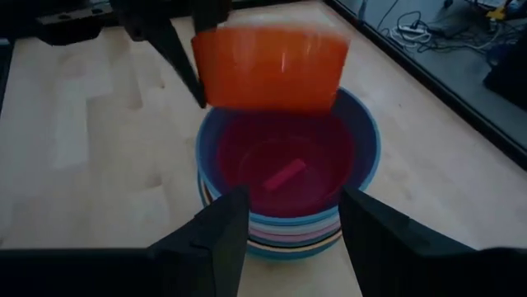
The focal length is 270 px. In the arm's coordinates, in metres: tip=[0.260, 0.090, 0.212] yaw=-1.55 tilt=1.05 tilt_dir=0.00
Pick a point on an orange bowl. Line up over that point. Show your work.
Orange bowl: at (272, 69)
Spot straight below the gripper: below the image
Gap right in the image: about -0.006 m
Gap up in the image: about 0.093 m
Image right, in the arm's axes = (cos(yaw), sin(yaw)) = (cos(-1.55), sin(-1.55)) = (0.021, -1.000)
Image up, in the arm's axes = (-sin(yaw), cos(yaw)) = (1.000, 0.021)
Move = gap right * image right + gap up * image up = -0.006 * (0.021, -1.000) + 0.093 * (1.000, 0.021) = (0.093, 0.008) m
New position = tip + move = (0.260, 0.090) + (0.093, 0.008) = (0.353, 0.098) m
Length of the move = sqrt(0.093^2 + 0.008^2) = 0.093 m
Lined up before the move (within 0.02 m)? 0.093 >= 0.02, so no
